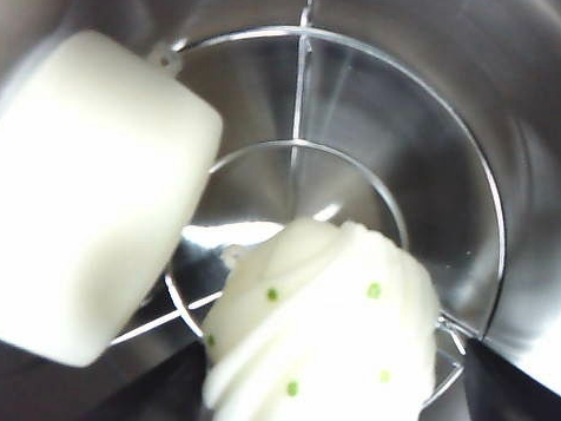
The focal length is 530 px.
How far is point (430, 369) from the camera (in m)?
0.11
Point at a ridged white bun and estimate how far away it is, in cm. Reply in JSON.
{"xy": [312, 303], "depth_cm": 10.0}
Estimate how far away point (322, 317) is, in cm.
10.1
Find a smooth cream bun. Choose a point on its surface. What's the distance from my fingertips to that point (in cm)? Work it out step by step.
Where the fingertips would meet: at (337, 358), depth: about 12.3 cm
Smooth cream bun: at (78, 197), depth: about 8.9 cm
Forward = object depth - fingertip depth = 8.9 - 12.3 = -3.4 cm
Right of the fingertips: about -4.3 cm
Down from the fingertips: about -3.5 cm
Distance = sqrt(forward^2 + right^2 + down^2) = sqrt((-3.4)^2 + (-4.3)^2 + (-3.5)^2) = 6.5 cm
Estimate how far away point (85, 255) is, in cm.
9.1
